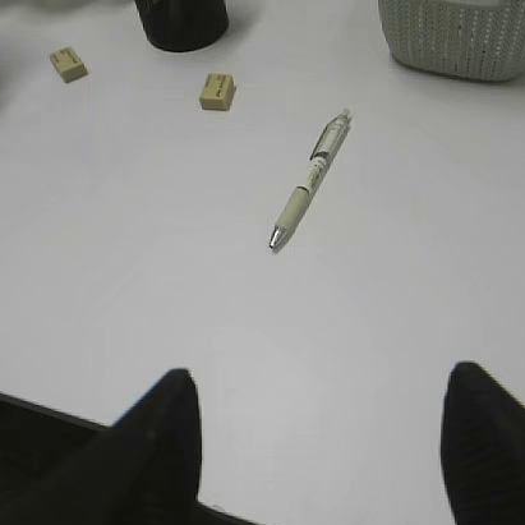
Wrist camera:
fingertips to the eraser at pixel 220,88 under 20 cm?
No.
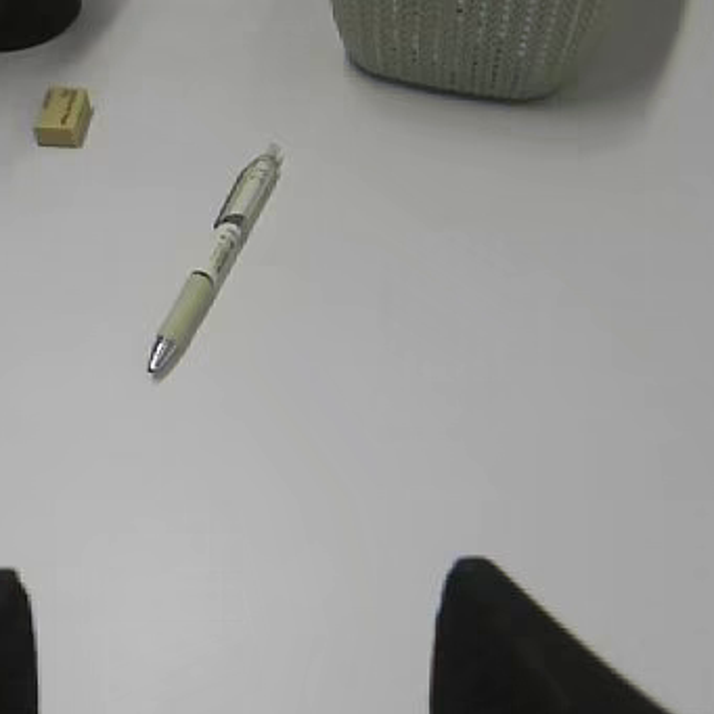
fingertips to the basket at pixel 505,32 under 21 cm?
No.
